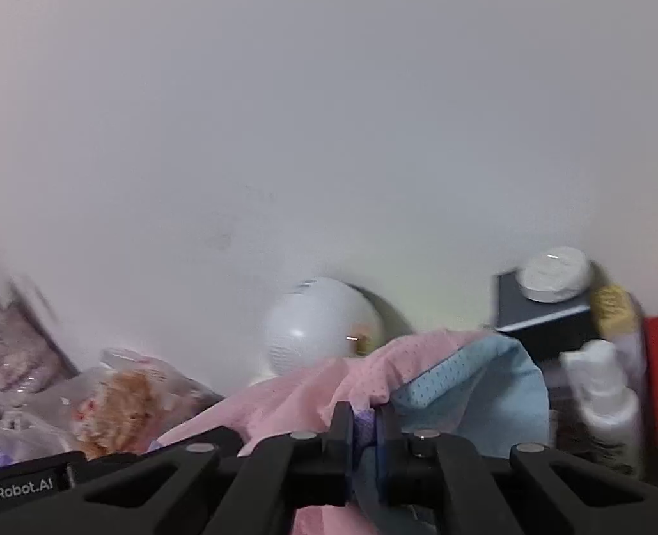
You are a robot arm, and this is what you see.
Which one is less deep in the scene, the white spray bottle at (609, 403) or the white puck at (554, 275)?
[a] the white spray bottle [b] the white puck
a
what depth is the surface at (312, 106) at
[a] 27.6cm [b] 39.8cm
a
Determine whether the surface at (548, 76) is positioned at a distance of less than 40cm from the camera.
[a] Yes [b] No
a
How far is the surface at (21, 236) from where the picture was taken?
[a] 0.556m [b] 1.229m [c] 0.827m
a
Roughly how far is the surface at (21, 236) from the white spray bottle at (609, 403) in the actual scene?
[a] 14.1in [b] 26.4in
b
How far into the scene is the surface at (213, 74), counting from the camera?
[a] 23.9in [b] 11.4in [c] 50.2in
b
